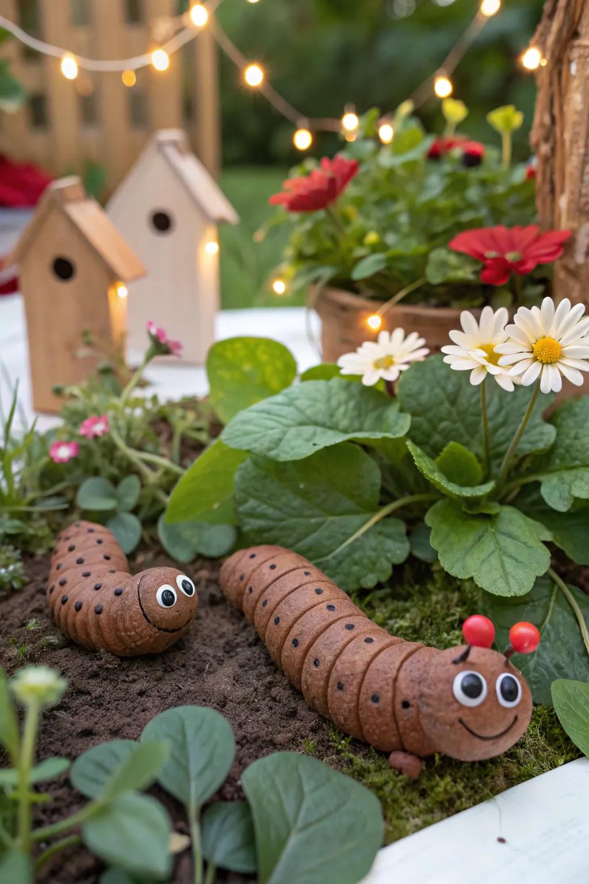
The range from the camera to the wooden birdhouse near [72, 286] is 31 inches.
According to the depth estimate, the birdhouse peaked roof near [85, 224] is 31 inches from the camera.
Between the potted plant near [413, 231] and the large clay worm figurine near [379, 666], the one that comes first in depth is the large clay worm figurine.
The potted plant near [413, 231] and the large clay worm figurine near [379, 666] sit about 12 inches from each other.
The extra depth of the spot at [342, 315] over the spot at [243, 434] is 5 inches.
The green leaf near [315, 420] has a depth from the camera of 25 inches.
